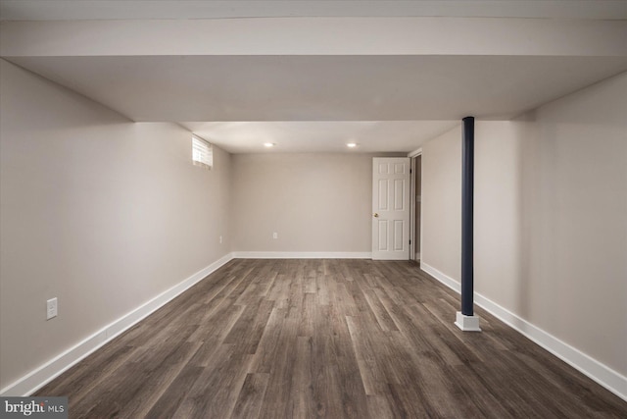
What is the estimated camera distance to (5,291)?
1707mm

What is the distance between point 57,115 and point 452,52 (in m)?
2.55

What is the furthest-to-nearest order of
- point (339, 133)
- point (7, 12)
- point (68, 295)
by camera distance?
1. point (339, 133)
2. point (68, 295)
3. point (7, 12)

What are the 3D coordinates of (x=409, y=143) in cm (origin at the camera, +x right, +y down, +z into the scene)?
(163, -112, 513)

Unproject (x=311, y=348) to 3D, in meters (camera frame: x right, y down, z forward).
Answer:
(-0.02, 1.10, 2.38)

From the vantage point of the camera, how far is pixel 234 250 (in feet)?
20.5

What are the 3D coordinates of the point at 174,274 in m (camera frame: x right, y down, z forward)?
(-1.72, 0.80, 3.74)

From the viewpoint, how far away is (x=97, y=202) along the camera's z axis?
2.43 metres

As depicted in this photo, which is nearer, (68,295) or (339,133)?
(68,295)

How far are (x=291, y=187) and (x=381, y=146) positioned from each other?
6.50 ft

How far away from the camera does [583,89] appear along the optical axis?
83.4 inches

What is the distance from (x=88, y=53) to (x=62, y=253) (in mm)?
1343

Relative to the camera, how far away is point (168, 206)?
3602 millimetres

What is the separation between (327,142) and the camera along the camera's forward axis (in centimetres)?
511

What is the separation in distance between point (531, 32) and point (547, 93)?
0.73 m

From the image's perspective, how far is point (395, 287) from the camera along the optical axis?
13.6ft

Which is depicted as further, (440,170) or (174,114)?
(440,170)

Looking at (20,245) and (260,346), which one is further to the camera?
(260,346)

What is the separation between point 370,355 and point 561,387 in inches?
47.1

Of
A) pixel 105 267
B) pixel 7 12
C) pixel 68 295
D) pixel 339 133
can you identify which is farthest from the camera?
pixel 339 133

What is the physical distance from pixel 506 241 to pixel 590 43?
1799mm

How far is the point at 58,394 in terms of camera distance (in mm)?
1812

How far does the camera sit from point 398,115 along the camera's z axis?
272 cm
